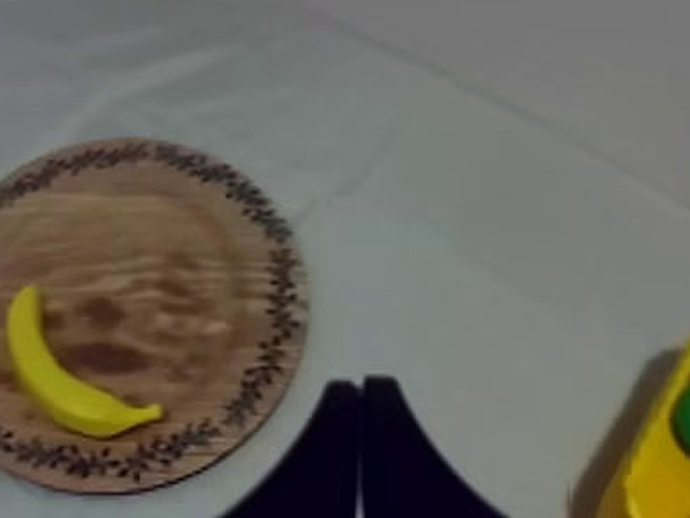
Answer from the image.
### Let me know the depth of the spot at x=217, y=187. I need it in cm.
55.8 centimetres

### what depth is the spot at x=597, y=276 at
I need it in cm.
56.4 centimetres

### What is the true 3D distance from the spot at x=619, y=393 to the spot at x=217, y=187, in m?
0.360 metres

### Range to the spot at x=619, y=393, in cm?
50.8 centimetres

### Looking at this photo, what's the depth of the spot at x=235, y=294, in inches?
20.2 inches

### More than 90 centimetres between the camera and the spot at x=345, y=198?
no

